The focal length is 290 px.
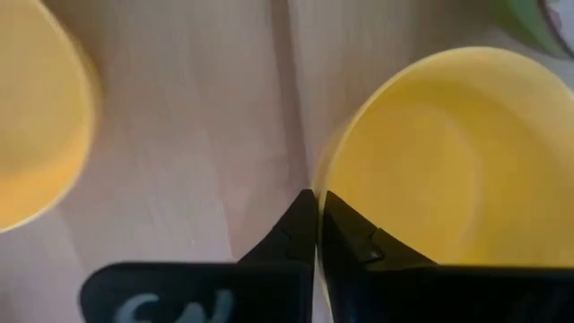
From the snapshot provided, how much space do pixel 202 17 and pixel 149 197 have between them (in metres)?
0.116

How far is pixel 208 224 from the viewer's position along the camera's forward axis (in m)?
0.197

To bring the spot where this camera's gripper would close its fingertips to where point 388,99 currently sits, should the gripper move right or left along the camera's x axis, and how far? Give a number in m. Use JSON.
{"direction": "right", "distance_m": 0.039}

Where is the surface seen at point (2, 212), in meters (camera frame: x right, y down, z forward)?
(-0.143, 0.028, 0.145)

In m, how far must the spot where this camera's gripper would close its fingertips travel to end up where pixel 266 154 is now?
0.087

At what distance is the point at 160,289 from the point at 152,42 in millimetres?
167

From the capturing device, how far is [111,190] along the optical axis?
0.180 metres

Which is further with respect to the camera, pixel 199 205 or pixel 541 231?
pixel 199 205

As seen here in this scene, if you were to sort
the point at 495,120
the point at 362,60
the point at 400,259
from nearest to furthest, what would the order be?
the point at 400,259
the point at 495,120
the point at 362,60

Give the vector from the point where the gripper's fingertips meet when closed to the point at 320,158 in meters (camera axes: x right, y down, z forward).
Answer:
(0.013, -0.018, 0.085)

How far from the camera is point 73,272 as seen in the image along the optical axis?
7.35 inches

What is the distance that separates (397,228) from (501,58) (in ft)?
0.300

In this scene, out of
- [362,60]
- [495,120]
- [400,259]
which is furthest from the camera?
[362,60]

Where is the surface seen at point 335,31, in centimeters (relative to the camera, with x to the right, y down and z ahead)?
(3.1, -7.8, 17.7)

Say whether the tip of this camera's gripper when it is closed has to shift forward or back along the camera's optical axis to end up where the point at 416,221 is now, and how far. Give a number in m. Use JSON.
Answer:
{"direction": "forward", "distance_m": 0.048}

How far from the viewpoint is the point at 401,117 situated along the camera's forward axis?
146 millimetres

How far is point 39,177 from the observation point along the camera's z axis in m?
0.156

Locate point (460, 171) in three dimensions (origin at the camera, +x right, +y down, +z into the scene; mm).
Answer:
(94, 7, 154)

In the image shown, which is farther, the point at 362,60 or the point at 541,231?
the point at 362,60

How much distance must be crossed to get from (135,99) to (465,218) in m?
0.199

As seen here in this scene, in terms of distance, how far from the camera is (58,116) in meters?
0.157

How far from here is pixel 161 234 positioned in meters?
0.193

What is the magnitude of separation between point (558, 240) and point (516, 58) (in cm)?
8.9

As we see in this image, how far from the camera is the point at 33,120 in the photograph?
0.511 ft

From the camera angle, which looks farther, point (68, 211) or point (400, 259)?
point (68, 211)

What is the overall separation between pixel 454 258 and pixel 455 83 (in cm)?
9.1

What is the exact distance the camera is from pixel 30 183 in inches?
6.11
